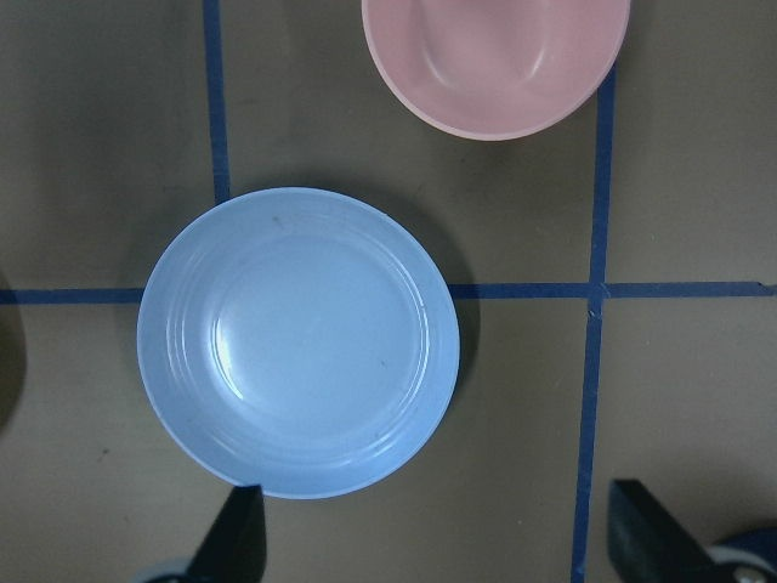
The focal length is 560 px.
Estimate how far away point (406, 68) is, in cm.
31.2
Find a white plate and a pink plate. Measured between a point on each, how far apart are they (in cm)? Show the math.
White plate: pixel (298, 330), depth: about 36.9 cm
Pink plate: pixel (487, 69), depth: about 33.5 cm
Difference in the image plane: about 19.8 cm
Depth difference = 36.9 - 33.5 = 3.4 cm
Total distance = sqrt(difference in the image plane^2 + depth difference^2) = sqrt(19.8^2 + 3.4^2) = 20.1 cm
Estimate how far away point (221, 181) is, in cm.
35.6
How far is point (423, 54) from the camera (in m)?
0.329
